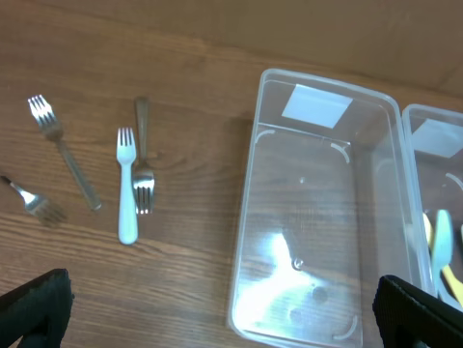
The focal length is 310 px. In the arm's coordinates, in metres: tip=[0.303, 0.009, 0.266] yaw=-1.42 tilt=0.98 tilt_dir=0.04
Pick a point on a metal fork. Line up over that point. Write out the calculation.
Metal fork: pixel (48, 124)
Where the gripper would land: (181, 333)
Offset right in the picture: about -0.200 m
Offset up in the picture: about 0.254 m
Picture right, in the arm's axes = (cos(yaw), sin(yaw)) = (cos(-1.42), sin(-1.42)) = (0.150, -0.989)
Picture up, in the arm's axes = (-sin(yaw), cos(yaw)) = (0.989, 0.150)
Move = offset right * picture right + offset up * picture up = -0.200 * (0.150, -0.989) + 0.254 * (0.989, 0.150) = (0.221, 0.236) m
Goal = tip + move = (0.303, 0.009) + (0.221, 0.236) = (0.524, 0.245) m
Length of the move = sqrt(0.221^2 + 0.236^2) = 0.323 m
Lined up before the move (within 0.02 m)? 0.323 >= 0.02, so no
